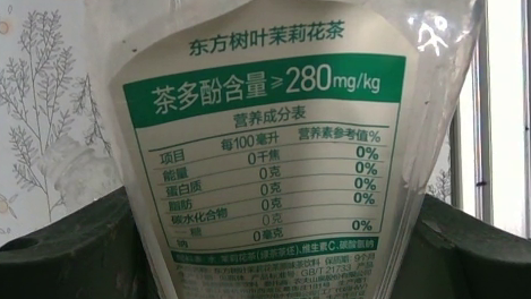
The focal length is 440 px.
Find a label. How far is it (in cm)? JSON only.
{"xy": [266, 145], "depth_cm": 6.7}
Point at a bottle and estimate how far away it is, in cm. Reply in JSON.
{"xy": [279, 85], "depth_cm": 6.3}
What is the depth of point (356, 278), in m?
0.085
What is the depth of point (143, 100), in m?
0.063
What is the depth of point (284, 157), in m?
0.068
